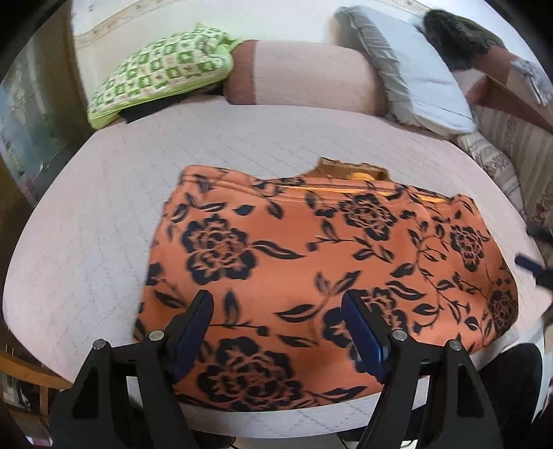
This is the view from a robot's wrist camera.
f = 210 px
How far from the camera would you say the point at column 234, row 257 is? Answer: About 197 mm from the camera.
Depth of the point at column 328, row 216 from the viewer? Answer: I'd estimate 244 mm.
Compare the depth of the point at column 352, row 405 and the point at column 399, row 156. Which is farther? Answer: It would be the point at column 399, row 156.
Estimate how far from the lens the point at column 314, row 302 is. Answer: 174 mm from the camera.
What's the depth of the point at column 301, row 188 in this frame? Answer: The camera is 272 mm from the point at column 301, row 188.
